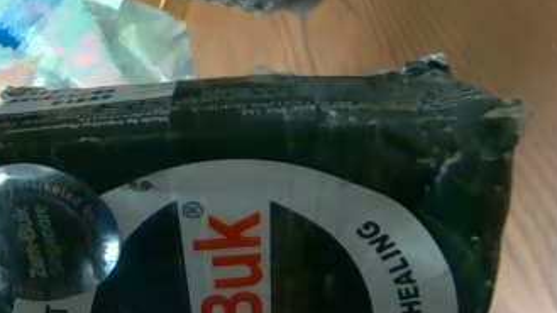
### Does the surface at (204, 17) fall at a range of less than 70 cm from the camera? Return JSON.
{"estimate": false}

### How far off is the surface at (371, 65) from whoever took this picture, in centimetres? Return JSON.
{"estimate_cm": 45.6}

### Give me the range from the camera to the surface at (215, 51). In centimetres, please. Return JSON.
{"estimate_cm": 76.3}

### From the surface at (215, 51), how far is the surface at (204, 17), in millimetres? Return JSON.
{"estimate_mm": 107}

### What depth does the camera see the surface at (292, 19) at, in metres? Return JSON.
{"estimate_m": 0.594}

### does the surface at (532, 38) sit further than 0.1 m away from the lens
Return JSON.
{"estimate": true}

